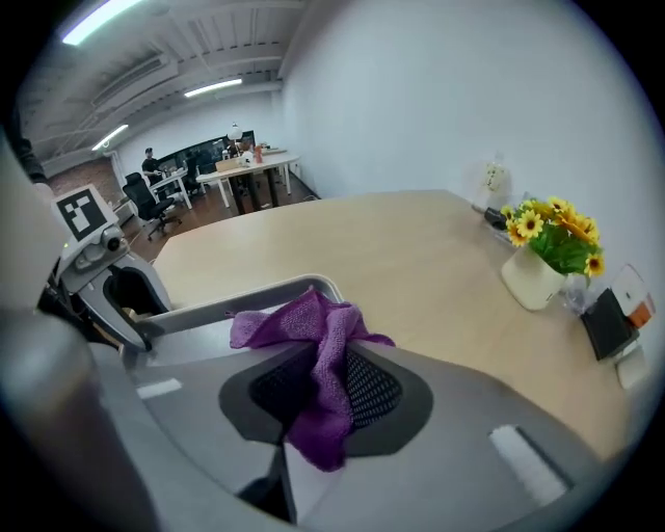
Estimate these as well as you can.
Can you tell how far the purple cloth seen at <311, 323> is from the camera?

9.9 cm

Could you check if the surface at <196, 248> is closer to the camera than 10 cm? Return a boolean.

false

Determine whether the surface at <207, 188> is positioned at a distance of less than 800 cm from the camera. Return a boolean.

true

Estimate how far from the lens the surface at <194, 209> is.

243.8 cm

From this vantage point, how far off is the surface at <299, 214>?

34.4 cm

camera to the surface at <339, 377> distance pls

9.1 cm

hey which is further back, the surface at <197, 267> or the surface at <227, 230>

the surface at <227, 230>

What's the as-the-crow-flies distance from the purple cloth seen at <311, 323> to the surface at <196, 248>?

31.1 cm

